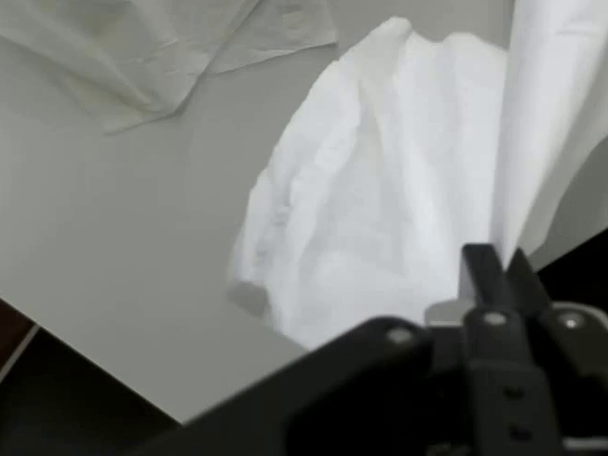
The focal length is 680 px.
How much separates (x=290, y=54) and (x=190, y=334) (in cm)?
32.3

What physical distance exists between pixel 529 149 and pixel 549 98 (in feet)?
0.04

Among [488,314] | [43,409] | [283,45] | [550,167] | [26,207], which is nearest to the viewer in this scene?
[488,314]

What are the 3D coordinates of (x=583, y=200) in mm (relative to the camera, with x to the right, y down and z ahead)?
(231, -23, 545)

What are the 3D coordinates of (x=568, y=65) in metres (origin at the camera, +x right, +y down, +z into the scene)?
(0.064, -0.039, 0.159)

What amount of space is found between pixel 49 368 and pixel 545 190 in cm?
145.2

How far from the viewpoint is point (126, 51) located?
1.732ft

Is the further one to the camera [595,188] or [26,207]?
[26,207]

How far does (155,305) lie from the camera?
2.284ft

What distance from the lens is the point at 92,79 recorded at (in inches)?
21.37

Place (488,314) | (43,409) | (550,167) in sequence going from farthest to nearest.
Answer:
1. (43,409)
2. (550,167)
3. (488,314)

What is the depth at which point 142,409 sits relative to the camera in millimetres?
1473

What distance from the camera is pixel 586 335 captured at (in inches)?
4.68

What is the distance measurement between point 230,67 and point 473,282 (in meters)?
0.42

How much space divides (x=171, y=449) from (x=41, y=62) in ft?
1.75

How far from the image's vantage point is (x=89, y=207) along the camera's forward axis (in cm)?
64.1

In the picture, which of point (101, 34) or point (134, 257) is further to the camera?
point (134, 257)

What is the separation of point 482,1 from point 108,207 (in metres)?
0.37

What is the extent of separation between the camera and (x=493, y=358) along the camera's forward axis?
108mm

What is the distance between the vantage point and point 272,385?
0.351ft

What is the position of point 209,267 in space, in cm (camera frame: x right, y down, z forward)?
(-8.8, 3.7, 65.6)

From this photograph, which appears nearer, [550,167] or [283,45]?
[550,167]

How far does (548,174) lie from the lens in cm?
15.9
